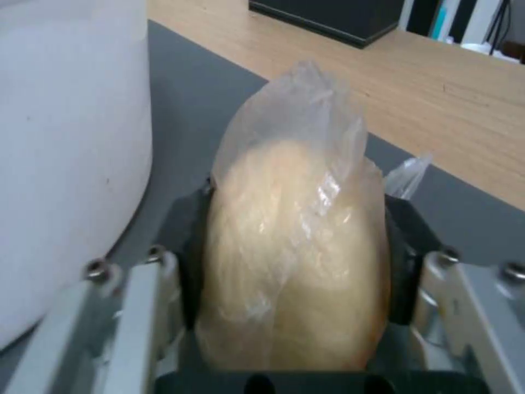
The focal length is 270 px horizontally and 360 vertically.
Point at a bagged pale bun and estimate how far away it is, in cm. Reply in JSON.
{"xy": [296, 291], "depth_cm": 8.3}
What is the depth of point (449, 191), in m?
0.171
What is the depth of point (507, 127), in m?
0.229
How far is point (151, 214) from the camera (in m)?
0.151
